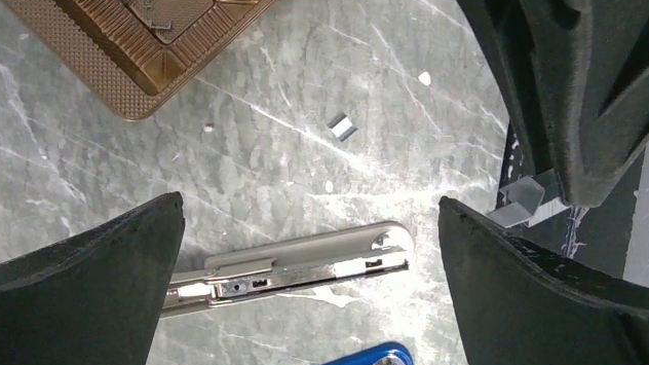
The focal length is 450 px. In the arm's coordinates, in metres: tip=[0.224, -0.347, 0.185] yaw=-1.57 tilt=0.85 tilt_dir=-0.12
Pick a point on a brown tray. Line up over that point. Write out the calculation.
Brown tray: pixel (136, 62)
Where the gripper would land: (284, 165)
Gap right in the image ≈ -0.098 m
Gap up in the image ≈ 0.068 m
Image right, in the arm's axes = (cos(yaw), sin(yaw)) = (cos(-1.57), sin(-1.57)) = (0.001, -1.000)
Image up, in the arm's axes = (-sin(yaw), cos(yaw)) = (1.000, 0.001)
Move = gap right * image right + gap up * image up = -0.098 * (0.001, -1.000) + 0.068 * (1.000, 0.001) = (0.068, 0.098) m
New position = tip + move = (0.224, -0.347) + (0.068, 0.098) = (0.292, -0.249) m
Length of the move = sqrt(0.068^2 + 0.098^2) = 0.119 m
Lined up before the move (within 0.02 m)? 0.119 >= 0.02, so no
